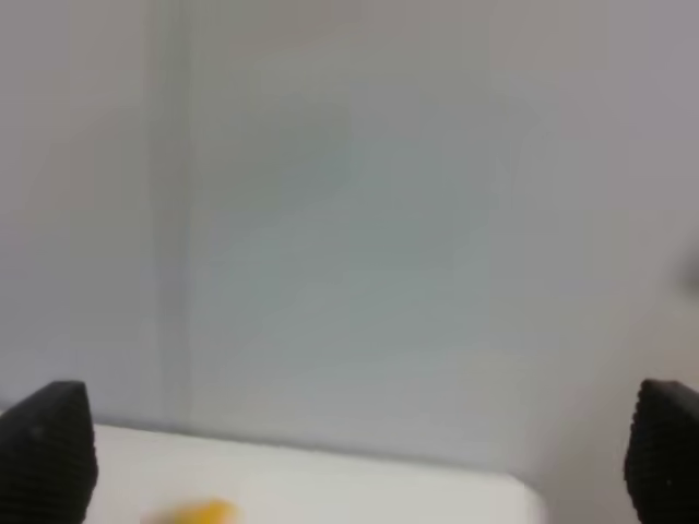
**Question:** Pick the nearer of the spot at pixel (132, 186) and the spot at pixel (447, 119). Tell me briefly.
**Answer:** The spot at pixel (447, 119) is closest.

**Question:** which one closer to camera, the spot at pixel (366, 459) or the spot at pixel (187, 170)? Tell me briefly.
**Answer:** It looks like the spot at pixel (187, 170) is nearer.

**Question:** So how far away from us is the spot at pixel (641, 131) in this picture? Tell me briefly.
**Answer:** Approximately 0.43m.

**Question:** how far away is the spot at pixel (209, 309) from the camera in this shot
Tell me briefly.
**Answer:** Around 0.58m.

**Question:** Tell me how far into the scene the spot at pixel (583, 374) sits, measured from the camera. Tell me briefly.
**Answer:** It's roughly 0.56m from the lens.

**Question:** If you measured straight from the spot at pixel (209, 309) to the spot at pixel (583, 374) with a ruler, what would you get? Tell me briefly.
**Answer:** Close to 0.33m.

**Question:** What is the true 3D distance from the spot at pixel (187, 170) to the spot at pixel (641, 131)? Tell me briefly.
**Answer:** Somewhere around 0.32m.

